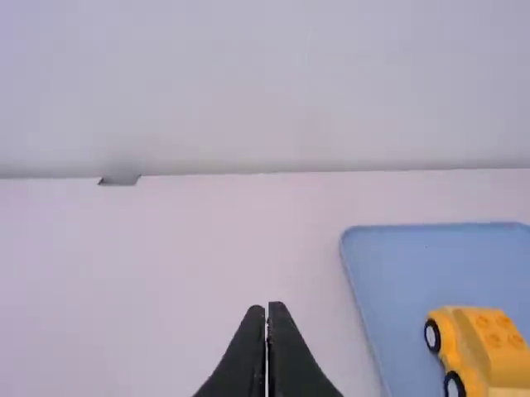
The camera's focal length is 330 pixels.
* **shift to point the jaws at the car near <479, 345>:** right by 6 inches; down by 5 inches
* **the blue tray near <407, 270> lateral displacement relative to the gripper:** right by 7 inches
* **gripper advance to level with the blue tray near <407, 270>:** 9 inches
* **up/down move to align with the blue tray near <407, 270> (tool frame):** down by 7 inches
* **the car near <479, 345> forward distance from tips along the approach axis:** 4 inches
